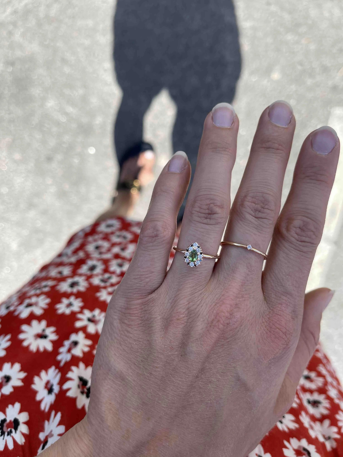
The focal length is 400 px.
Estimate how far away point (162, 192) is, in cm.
16.5
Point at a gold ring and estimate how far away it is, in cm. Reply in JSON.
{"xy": [246, 247], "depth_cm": 15.8}
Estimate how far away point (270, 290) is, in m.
0.162
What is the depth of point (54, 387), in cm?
18.8
